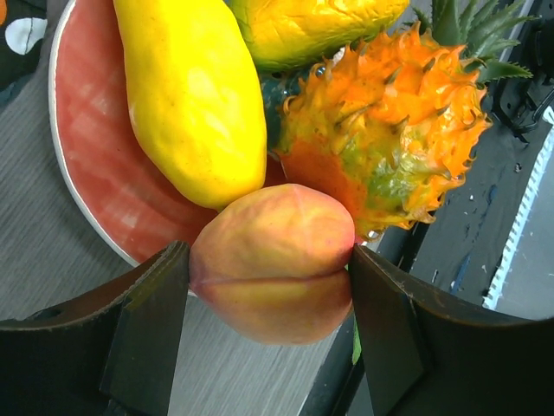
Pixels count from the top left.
Verify: pixel (x=490, y=72) has smaller depth from the camera than pixel (x=309, y=403).

yes

Verify: pixel (x=396, y=256) has smaller depth from the camera than pixel (x=105, y=149).

no

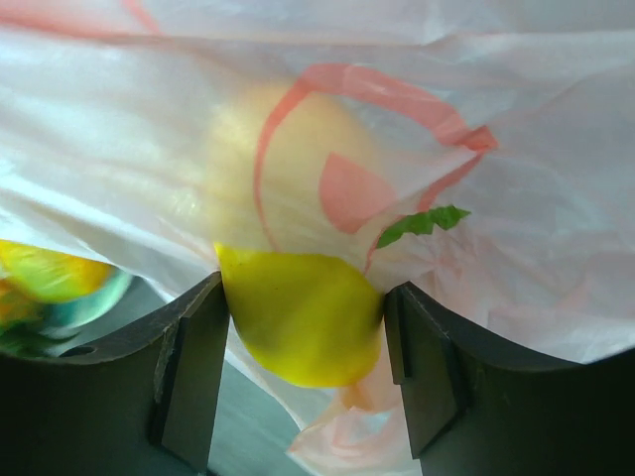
Verify: pixel (x=8, y=371) has smaller depth from the camera than pixel (x=175, y=338).

yes

Verify: pixel (x=250, y=403) has smaller depth from the camera than pixel (x=16, y=248).

no

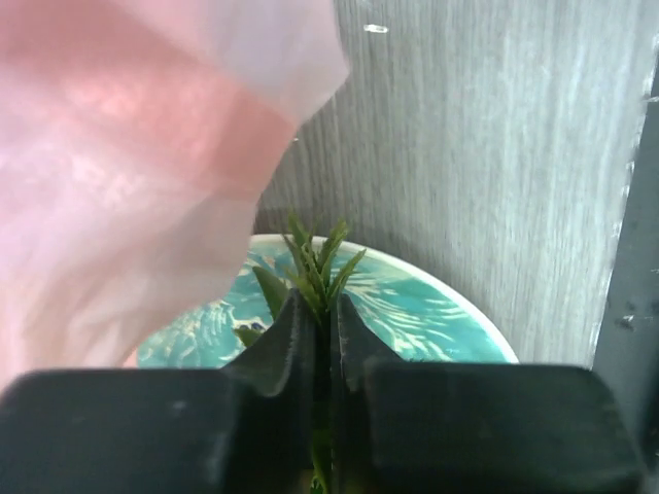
Verify: pixel (x=337, y=44) has smaller depth from the camera than pixel (x=315, y=217).

yes

Verify: pixel (x=358, y=199) has smaller depth from the camera than pixel (x=563, y=126).

no

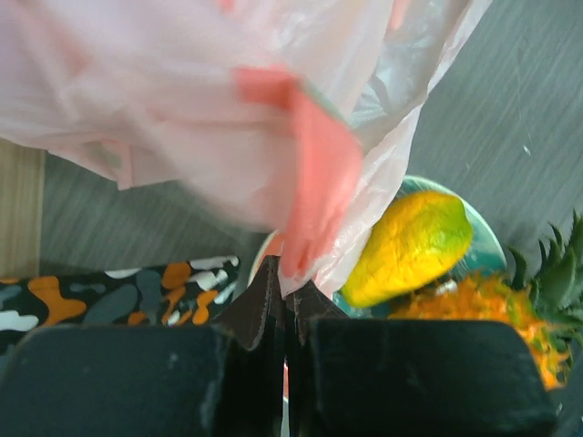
Verify: pixel (x=523, y=74) has smaller depth from the camera than pixel (x=559, y=259).

no

